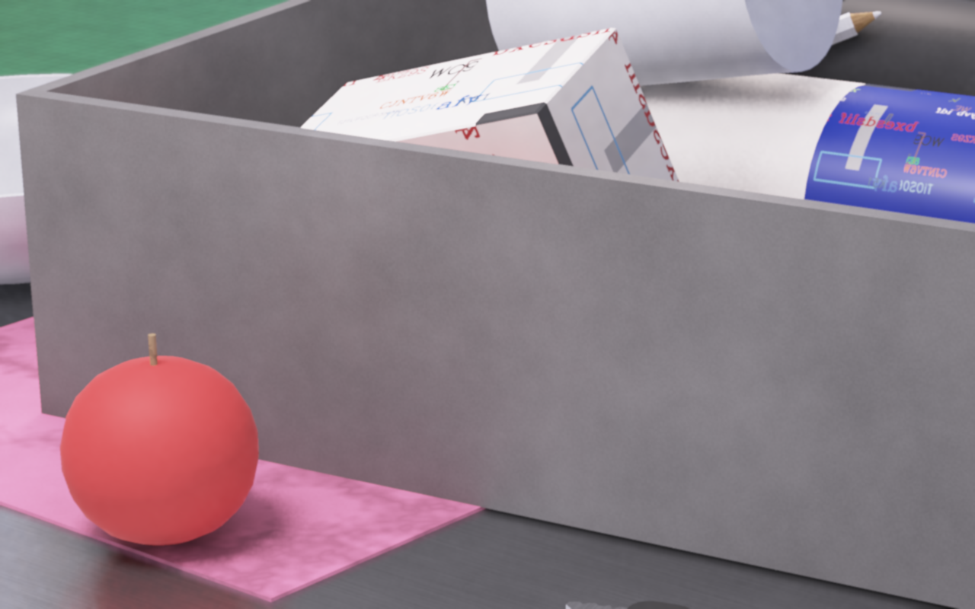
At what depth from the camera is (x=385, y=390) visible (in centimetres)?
106.0

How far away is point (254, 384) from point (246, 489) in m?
0.078

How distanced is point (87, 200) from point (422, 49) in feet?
0.797

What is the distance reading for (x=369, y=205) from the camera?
3.419ft

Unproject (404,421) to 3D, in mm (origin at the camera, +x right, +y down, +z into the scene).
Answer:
(-28, 39, 1060)

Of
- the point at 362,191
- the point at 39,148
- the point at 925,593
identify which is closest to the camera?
the point at 925,593

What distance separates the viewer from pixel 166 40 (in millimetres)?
4754

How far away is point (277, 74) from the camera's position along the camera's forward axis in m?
1.232

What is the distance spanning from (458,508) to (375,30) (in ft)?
0.970

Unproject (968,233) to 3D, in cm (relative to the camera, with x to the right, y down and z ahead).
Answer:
(14.0, -2.1, 92.3)

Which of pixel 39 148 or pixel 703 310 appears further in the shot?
pixel 39 148

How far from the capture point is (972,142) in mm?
1152

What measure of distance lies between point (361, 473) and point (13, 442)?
0.442 feet

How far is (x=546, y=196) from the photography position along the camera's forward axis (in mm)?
1002

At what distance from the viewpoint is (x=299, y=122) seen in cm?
124.9

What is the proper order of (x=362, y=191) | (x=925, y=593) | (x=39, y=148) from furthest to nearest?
(x=39, y=148) → (x=362, y=191) → (x=925, y=593)

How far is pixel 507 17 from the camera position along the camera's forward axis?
1212 mm

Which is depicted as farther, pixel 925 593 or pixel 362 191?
pixel 362 191

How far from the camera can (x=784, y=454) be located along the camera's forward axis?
98.0cm

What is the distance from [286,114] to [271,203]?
0.180 metres

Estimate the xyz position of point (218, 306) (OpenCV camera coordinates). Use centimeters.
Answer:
(-9.2, 0.1, 109.1)

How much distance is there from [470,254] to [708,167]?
20.0 centimetres
